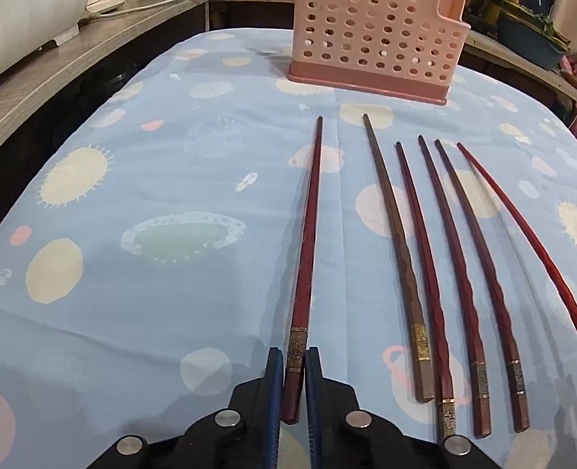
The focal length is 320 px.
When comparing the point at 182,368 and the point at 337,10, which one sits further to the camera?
the point at 337,10

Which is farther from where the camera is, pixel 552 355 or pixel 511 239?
pixel 511 239

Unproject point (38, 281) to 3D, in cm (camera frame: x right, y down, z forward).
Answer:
(-15.6, 2.4, 15.4)

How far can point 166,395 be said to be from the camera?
0.406 ft

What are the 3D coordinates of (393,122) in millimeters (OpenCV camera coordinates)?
(96, -106, 275)

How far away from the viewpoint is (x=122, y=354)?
133 millimetres

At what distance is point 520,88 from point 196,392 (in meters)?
1.043

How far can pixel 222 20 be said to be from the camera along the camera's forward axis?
698mm

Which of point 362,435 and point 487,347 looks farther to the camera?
point 487,347

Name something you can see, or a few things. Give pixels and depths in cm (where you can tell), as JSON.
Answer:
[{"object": "pink perforated utensil basket", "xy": [371, 33], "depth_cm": 26.9}, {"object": "blue patterned tablecloth", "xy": [94, 299], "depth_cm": 15.0}, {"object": "wooden shelf", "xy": [5, 106]}]

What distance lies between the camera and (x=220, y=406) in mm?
123

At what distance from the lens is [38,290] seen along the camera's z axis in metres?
0.150

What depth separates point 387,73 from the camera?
301mm

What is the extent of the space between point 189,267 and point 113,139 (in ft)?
0.528

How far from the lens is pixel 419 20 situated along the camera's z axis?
250 millimetres

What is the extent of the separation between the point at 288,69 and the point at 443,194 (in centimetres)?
23.4

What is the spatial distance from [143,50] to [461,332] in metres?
0.554

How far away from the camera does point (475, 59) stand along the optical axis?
67.1 centimetres
